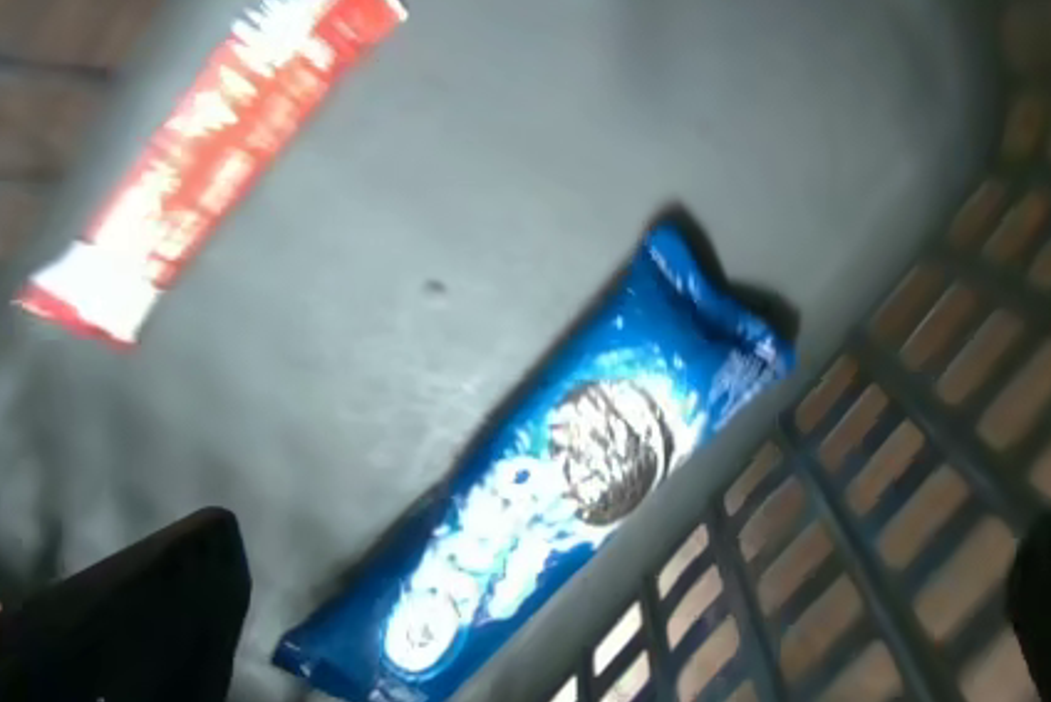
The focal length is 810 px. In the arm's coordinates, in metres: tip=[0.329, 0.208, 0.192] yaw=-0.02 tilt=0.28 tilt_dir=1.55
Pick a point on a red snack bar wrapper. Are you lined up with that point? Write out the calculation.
Red snack bar wrapper: pixel (328, 8)
Spot straight below the gripper: (621, 286)
Error right in the picture ≈ -0.092 m
Error up in the picture ≈ 0.085 m
Picture right, in the arm's axes = (cos(yaw), sin(yaw)) = (cos(-0.02), sin(-0.02)) = (1.000, -0.020)
Picture up, in the arm's axes = (-sin(yaw), cos(yaw)) = (0.020, 1.000)
Move = error right × picture right + error up × picture up = -0.092 × (1.000, -0.020) + 0.085 × (0.020, 1.000) = (-0.090, 0.087) m
New position = tip + move = (0.329, 0.208) + (-0.090, 0.087) = (0.239, 0.295) m
Distance to move = √((-0.090)² + 0.087²) = 0.125 m
Lined up (within 0.02 m)? 0.125 ≥ 0.02, so no
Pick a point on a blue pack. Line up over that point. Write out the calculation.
Blue pack: pixel (675, 355)
Spot straight below the gripper: (621, 286)
Error right in the picture ≈ 0.017 m
Error up in the picture ≈ -0.020 m
Picture right, in the arm's axes = (cos(yaw), sin(yaw)) = (cos(-0.02), sin(-0.02)) = (1.000, -0.020)
Picture up, in the arm's axes = (-sin(yaw), cos(yaw)) = (0.020, 1.000)
Move = error right × picture right + error up × picture up = 0.017 × (1.000, -0.020) + (-0.020) × (0.020, 1.000) = (0.017, -0.020) m
New position = tip + move = (0.329, 0.208) + (0.017, -0.020) = (0.346, 0.188) m
Distance to move = √(0.017² + (-0.020)²) = 0.026 m
Lined up before moving (within 0.02 m)? 0.026 ≥ 0.02, so no
